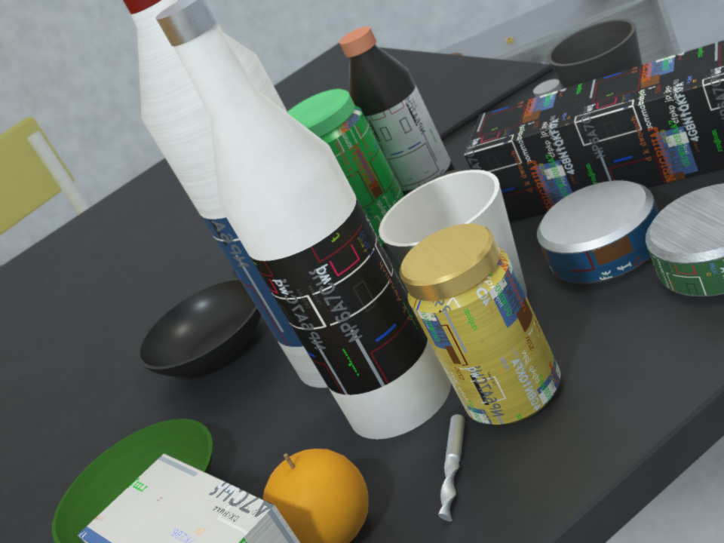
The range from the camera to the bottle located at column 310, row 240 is 62.1cm.
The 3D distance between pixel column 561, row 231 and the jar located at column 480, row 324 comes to 16.3cm.
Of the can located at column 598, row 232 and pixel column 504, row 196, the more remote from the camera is pixel column 504, row 196.
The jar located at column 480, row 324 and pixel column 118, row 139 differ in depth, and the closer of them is the jar located at column 480, row 324.
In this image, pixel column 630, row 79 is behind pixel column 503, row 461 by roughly 18.2cm.
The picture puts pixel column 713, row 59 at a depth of 77.2cm.
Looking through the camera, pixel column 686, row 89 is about 75.3cm away.
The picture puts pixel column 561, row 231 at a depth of 74.1cm.
